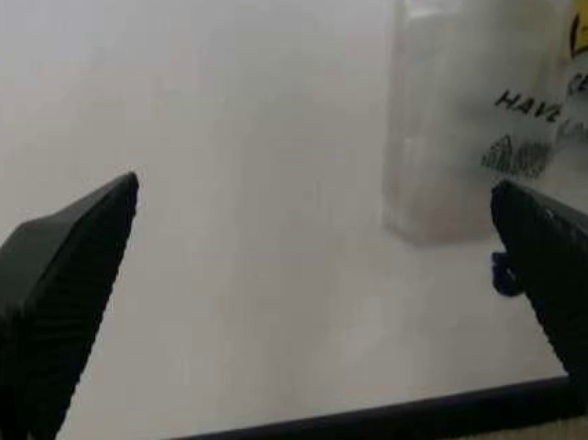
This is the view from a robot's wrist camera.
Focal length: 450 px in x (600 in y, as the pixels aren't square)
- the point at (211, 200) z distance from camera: 486 millimeters.
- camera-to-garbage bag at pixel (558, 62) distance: 451 millimeters.
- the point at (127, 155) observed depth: 463 millimeters.
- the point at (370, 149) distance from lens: 481 millimeters.
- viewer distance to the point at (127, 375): 551 millimeters.
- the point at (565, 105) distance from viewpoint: 468 millimeters.
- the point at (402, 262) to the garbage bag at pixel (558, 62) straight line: 223 millimeters.
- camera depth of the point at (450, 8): 426 millimeters.
